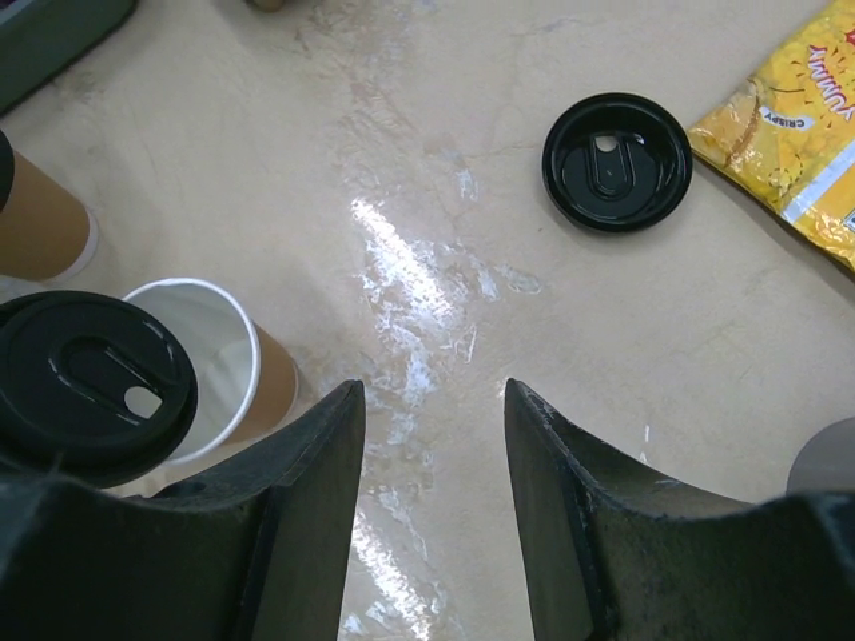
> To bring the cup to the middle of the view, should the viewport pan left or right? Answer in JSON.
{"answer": "left"}
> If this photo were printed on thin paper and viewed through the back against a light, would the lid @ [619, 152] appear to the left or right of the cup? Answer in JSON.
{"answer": "left"}
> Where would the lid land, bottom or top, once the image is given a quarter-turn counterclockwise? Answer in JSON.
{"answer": "top"}
